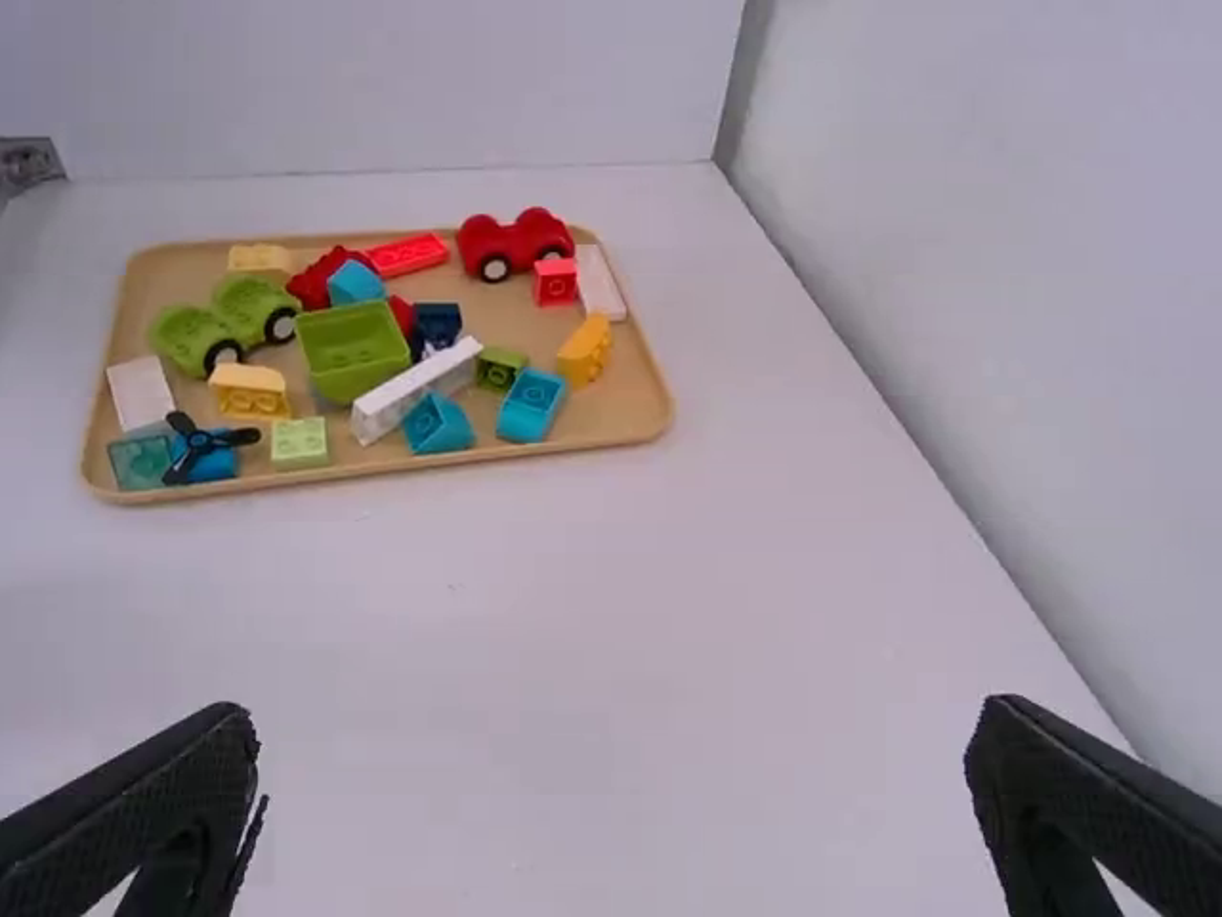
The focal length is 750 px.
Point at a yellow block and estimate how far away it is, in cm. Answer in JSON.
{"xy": [583, 354], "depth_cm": 53.0}
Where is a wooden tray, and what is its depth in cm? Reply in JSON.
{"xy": [625, 409], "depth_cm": 54.2}
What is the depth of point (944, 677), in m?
0.431
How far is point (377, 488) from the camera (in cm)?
47.3
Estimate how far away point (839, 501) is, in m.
0.512
